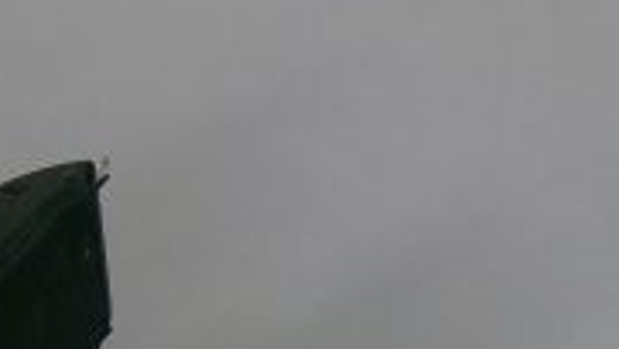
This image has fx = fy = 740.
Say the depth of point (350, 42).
Approximately 25.2 centimeters.
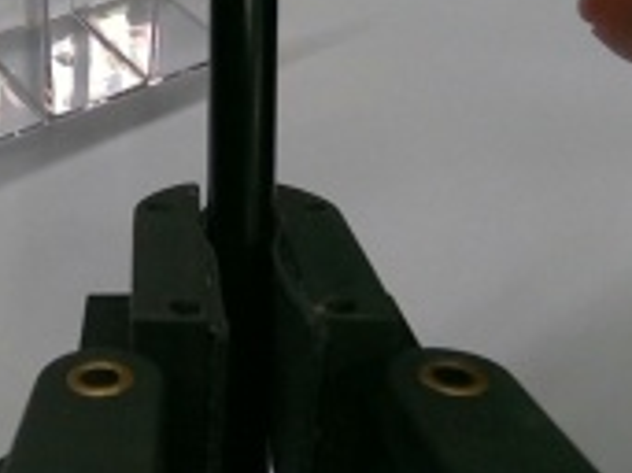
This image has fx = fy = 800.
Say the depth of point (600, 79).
Approximately 34.2 centimeters.
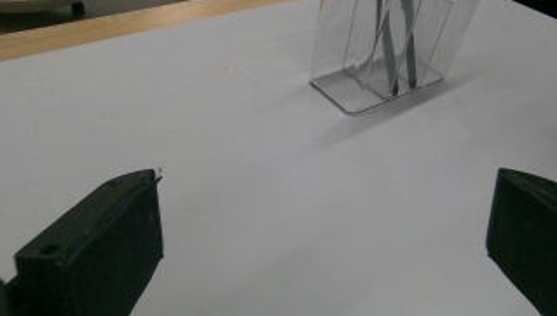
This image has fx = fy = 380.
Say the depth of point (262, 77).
Approximately 33.8 centimeters.
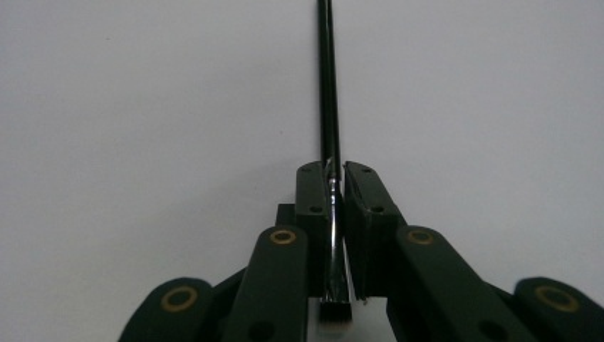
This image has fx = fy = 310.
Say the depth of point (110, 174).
Approximately 11.3 centimeters.
